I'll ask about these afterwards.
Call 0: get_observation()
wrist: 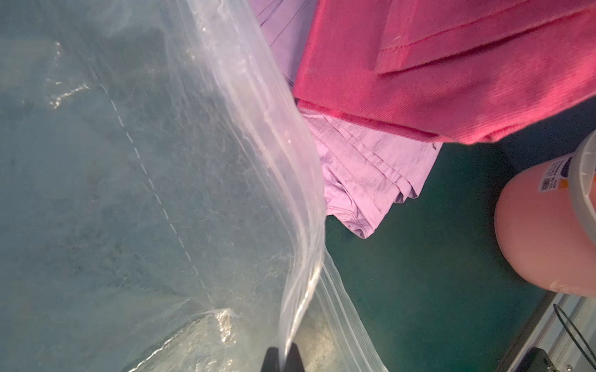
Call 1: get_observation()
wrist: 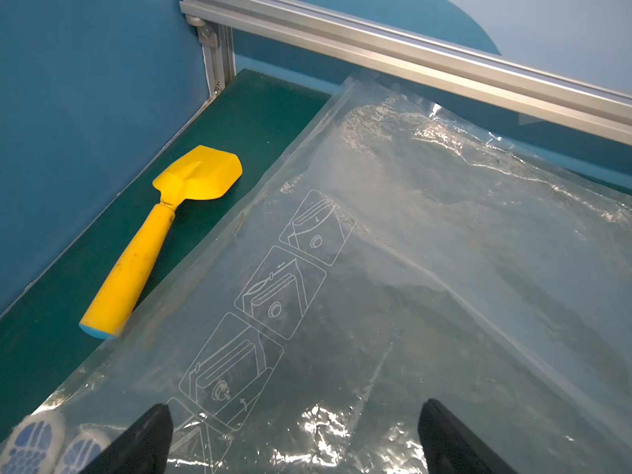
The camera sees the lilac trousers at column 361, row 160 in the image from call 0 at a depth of 276 mm.
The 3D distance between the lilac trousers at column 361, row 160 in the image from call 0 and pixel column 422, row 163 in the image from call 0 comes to 89 mm.
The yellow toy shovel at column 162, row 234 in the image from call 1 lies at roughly 200 mm from the camera.
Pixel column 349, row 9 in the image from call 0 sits 206 mm from the camera.
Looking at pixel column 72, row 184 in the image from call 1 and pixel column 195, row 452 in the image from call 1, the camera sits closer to pixel column 195, row 452 in the image from call 1.
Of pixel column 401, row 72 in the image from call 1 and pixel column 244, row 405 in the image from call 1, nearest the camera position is pixel column 244, row 405 in the image from call 1.
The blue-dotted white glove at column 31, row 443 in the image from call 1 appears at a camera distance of 134 mm.
